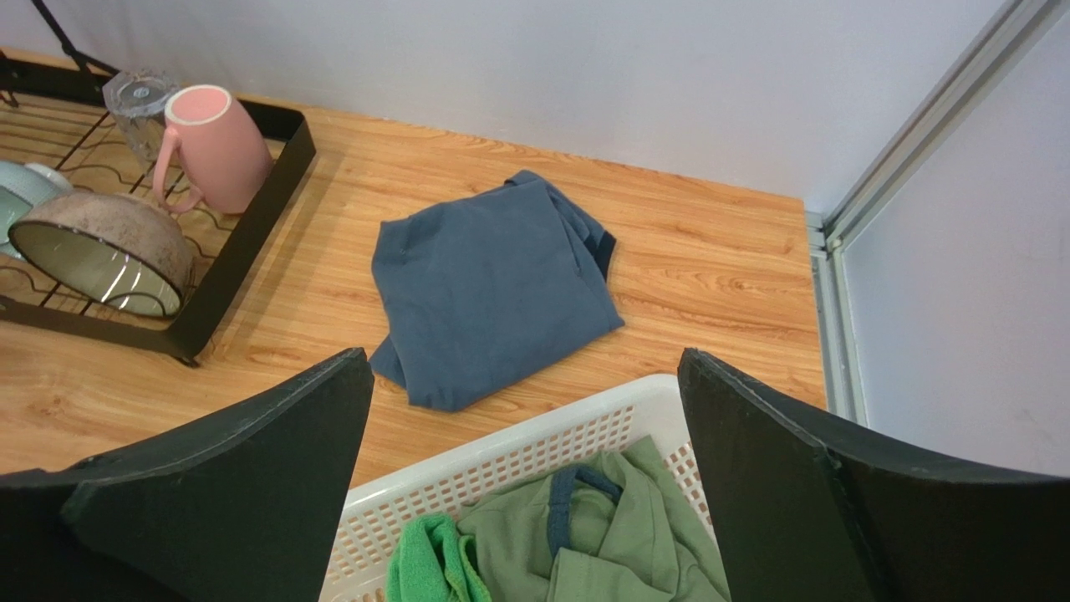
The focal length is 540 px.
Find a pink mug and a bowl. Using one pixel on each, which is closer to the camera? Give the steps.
Pink mug: pixel (213, 136), depth ≈ 48.9 cm
Bowl: pixel (139, 252), depth ≈ 41.4 cm
Compare the depths: 41.4 < 48.9
Closer: bowl
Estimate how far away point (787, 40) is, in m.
0.514
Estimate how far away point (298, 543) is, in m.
0.104
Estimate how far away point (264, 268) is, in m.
0.553
